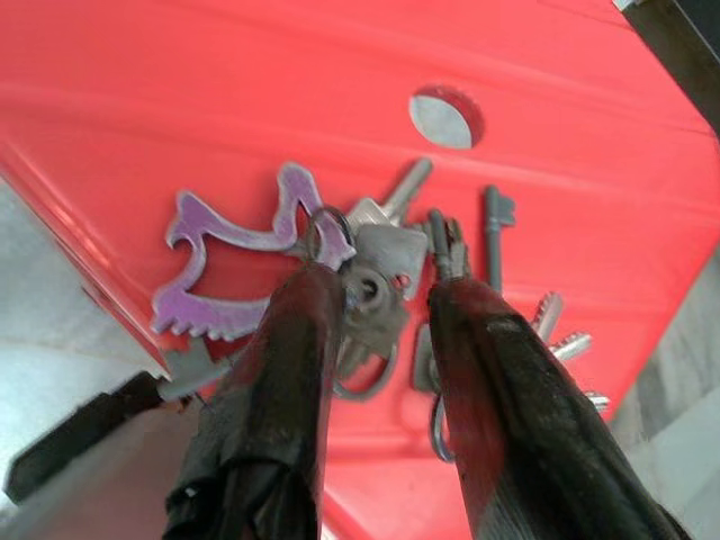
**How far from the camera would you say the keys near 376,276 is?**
The depth of the keys near 376,276 is 5.4 in.

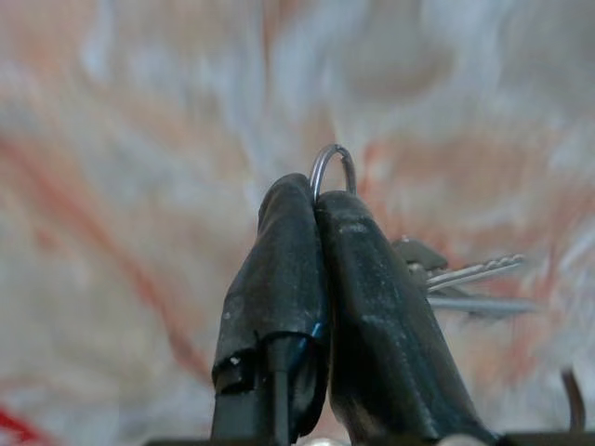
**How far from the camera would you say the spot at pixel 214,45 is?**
The depth of the spot at pixel 214,45 is 6.2 in.

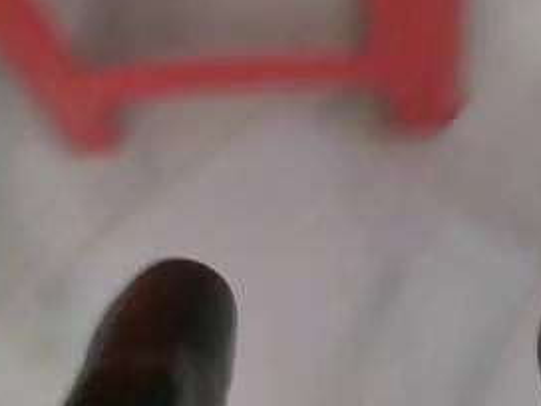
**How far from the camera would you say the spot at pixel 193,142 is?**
The depth of the spot at pixel 193,142 is 26.2 in.

